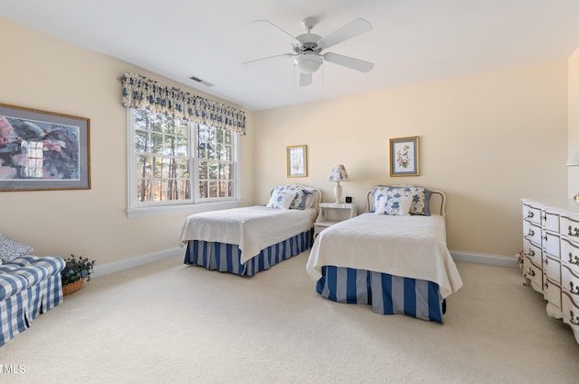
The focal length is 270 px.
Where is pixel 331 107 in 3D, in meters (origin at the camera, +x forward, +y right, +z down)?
(4.73, 0.75, -1.49)

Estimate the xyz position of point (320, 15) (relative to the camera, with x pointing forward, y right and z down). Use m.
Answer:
(2.37, 0.28, -1.56)

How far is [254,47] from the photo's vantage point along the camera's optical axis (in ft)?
9.57

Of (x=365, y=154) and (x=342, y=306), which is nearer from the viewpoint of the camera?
(x=342, y=306)

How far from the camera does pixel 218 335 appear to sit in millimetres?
1962

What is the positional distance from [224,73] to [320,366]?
352 cm

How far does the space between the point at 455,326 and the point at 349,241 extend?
1.01m

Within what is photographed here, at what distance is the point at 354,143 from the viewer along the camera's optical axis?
4.53 m

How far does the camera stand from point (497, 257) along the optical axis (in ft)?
11.8

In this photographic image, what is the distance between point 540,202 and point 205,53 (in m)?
3.65

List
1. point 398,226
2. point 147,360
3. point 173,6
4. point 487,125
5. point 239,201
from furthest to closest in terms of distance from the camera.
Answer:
point 239,201, point 487,125, point 398,226, point 173,6, point 147,360

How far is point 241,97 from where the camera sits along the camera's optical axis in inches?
185

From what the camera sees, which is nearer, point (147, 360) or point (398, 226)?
point (147, 360)

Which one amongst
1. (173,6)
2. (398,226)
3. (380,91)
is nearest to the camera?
(173,6)

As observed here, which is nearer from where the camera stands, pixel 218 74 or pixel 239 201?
pixel 218 74

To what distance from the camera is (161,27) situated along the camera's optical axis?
8.45 ft

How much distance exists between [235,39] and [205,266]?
8.91 feet

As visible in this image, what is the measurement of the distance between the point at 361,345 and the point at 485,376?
70 centimetres

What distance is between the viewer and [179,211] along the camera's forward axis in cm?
411

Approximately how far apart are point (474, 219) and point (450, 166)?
0.80m

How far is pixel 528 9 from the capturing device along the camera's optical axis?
229 centimetres

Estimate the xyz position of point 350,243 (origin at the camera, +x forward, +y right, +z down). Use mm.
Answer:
(2429, 558, 466)

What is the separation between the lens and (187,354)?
1756mm
